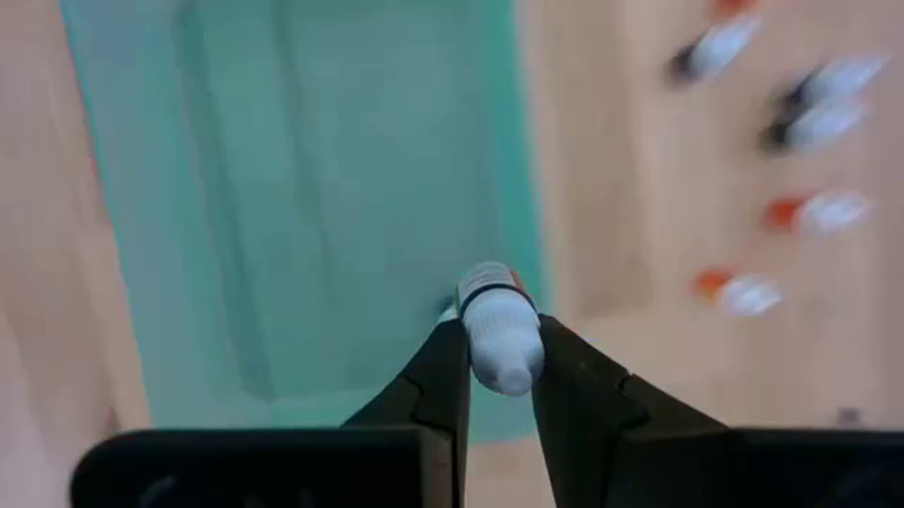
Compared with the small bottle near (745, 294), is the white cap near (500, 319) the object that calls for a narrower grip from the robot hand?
yes
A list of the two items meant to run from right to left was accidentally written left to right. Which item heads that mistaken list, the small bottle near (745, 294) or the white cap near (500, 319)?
the white cap
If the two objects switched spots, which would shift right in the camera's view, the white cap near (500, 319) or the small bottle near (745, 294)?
the white cap
